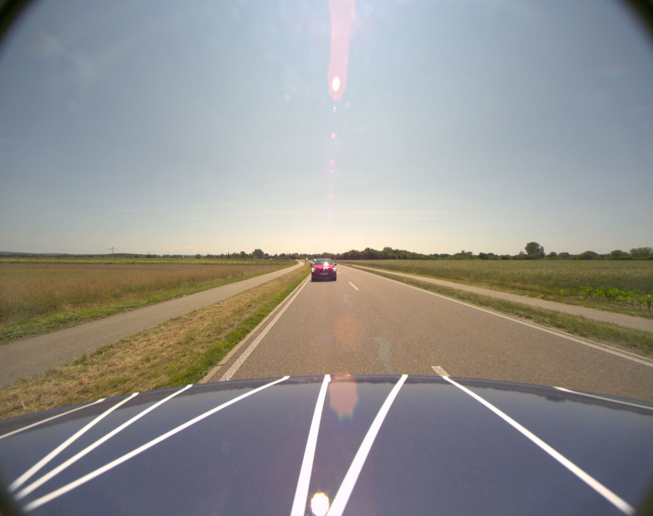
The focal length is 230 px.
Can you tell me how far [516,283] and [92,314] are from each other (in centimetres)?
2273

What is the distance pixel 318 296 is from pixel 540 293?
497 inches

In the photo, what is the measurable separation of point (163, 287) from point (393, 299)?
41.2 ft

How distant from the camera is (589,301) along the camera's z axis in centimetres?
1111

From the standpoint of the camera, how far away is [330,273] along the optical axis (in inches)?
620

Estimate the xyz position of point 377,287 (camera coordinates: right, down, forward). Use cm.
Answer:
(274, 148, 1278)

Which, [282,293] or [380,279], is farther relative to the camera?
[380,279]

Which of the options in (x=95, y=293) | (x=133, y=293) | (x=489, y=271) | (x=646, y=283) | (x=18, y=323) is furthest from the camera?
(x=489, y=271)

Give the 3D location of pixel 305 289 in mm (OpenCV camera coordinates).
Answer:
(-1242, 1601, 12693)

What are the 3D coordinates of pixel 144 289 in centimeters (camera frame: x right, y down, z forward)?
(-970, 151, 1217)

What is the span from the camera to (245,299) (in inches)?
416

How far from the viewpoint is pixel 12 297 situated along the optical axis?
7.36 meters

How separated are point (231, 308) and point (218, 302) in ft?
8.26

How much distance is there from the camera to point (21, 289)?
8584 mm

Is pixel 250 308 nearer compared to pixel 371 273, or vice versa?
pixel 250 308

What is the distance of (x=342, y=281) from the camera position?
1671cm

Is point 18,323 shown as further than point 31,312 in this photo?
No

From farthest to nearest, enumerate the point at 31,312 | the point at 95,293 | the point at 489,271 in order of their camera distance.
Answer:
the point at 489,271
the point at 95,293
the point at 31,312

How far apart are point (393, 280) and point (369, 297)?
737 centimetres

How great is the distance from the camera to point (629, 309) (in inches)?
374

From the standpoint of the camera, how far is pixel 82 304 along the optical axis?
9355 millimetres

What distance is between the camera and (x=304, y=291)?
11791mm

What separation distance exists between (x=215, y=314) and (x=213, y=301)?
13.4 ft
